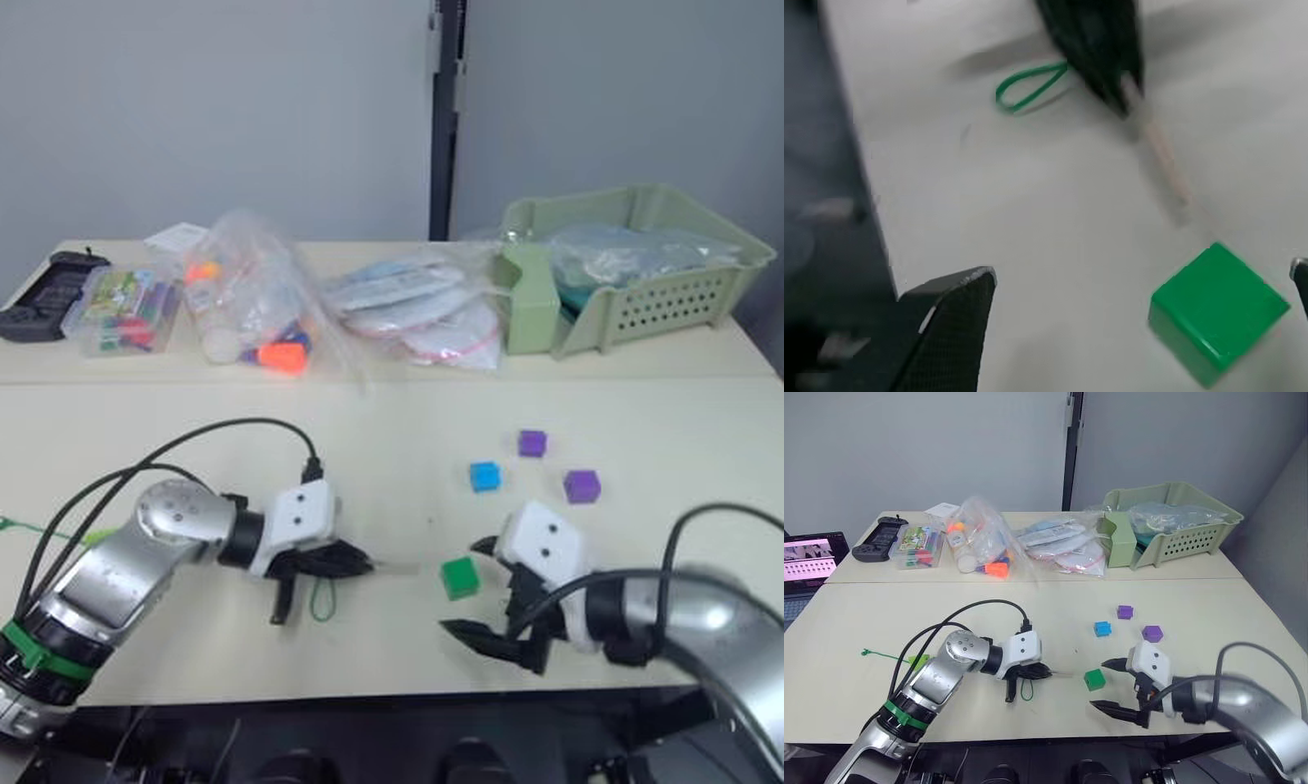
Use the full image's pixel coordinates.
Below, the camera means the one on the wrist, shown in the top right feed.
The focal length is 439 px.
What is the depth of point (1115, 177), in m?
0.177
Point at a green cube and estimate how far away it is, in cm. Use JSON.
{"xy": [1217, 309], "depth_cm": 12.3}
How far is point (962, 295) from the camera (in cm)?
8.2
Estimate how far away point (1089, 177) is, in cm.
17.8
